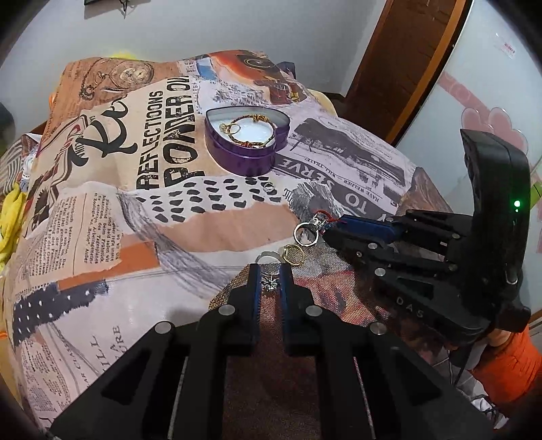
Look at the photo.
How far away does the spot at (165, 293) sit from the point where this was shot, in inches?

3.9 in

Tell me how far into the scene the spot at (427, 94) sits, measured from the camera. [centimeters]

74.7 cm

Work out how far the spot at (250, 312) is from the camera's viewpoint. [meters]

0.080 m

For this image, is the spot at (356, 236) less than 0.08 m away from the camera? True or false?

false

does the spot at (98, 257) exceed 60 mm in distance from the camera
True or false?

true

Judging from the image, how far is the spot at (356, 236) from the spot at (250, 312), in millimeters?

104 mm

